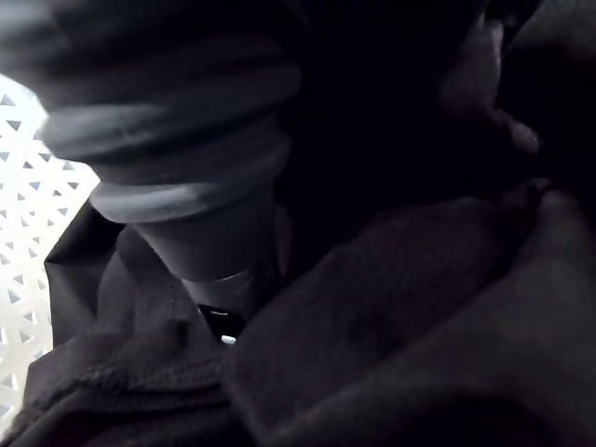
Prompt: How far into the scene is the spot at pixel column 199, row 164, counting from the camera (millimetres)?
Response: Around 55mm.

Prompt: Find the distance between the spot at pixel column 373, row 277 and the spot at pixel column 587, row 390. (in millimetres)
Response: It's about 38mm.

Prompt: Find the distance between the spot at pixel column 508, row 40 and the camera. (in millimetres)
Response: Its depth is about 80mm.

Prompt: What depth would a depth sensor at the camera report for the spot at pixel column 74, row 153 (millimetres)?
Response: Approximately 54mm.

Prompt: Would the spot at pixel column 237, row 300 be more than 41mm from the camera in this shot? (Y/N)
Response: Y

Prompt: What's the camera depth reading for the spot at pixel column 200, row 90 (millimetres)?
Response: I'd estimate 49mm.

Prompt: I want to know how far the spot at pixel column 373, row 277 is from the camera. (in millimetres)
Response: About 66mm from the camera.

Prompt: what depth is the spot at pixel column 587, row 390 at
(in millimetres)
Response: Roughly 40mm.

